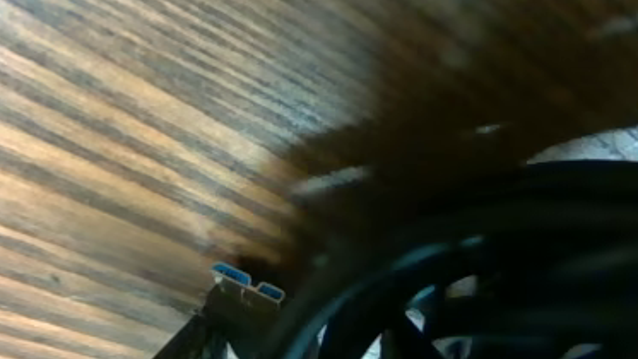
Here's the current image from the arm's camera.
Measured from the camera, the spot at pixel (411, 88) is 2.5 inches away.
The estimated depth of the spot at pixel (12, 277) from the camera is 3.3 inches.
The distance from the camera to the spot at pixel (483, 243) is 3.0 inches.
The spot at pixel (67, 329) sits 3.8 inches from the camera.
